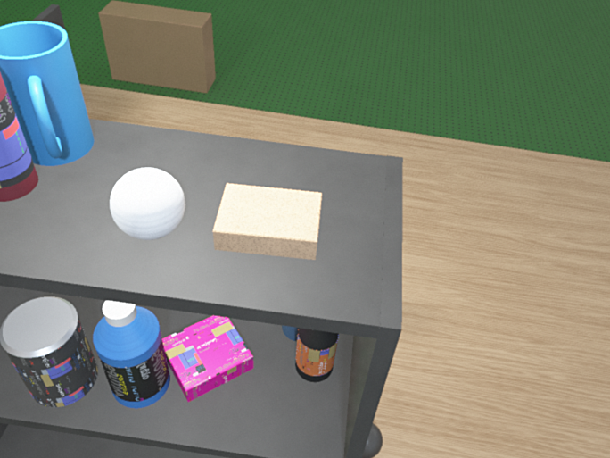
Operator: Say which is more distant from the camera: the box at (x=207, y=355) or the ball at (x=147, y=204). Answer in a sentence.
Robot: I think the box.
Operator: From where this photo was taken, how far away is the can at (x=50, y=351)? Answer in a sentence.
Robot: I'd say 54.5 centimetres.
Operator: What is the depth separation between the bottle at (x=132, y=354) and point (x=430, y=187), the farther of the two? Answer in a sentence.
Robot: Point (x=430, y=187) is farther by 79.6 centimetres.
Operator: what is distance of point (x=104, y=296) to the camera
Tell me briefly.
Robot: Maybe 42.0 centimetres.
